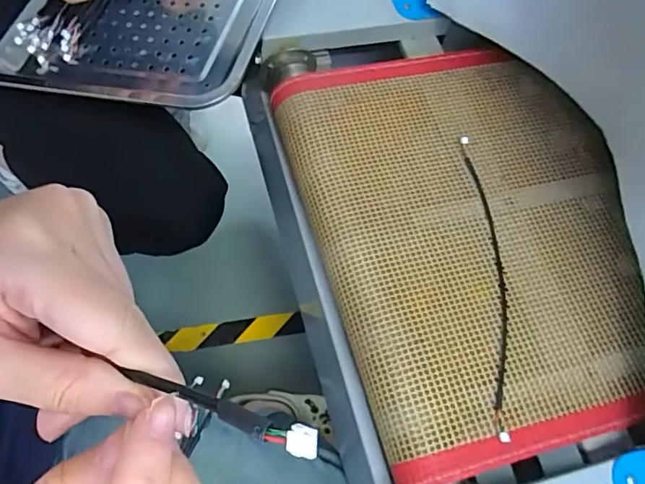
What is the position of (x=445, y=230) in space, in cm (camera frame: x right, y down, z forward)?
(11.2, -1.0, 50.7)

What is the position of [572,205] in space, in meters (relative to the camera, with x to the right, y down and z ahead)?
(0.240, -0.035, 0.541)

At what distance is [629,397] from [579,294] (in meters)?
0.09

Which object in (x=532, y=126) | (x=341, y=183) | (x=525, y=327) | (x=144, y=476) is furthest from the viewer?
(x=532, y=126)

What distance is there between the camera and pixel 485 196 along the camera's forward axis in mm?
526

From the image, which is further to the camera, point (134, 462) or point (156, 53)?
point (156, 53)

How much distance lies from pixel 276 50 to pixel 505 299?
13.42 inches

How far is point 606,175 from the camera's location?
1.821ft

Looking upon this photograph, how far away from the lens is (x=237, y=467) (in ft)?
1.65

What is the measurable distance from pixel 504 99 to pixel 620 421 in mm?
325

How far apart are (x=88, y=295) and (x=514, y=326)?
0.40 metres

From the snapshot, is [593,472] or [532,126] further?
[532,126]

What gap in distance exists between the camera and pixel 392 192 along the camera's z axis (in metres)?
0.53

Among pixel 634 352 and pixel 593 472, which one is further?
pixel 634 352

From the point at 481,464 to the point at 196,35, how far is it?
1.560 ft

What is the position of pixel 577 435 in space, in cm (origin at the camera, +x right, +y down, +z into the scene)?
(20.0, 15.2, 44.2)

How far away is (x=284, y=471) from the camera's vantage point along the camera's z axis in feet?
1.72

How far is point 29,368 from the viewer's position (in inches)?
5.91

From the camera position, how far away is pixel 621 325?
49.6cm

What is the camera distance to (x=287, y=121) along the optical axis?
1.760ft

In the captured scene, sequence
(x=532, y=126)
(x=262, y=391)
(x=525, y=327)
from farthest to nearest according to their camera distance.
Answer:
(x=262, y=391)
(x=532, y=126)
(x=525, y=327)

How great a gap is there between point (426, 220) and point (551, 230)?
0.12 metres

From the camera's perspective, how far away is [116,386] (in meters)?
0.15
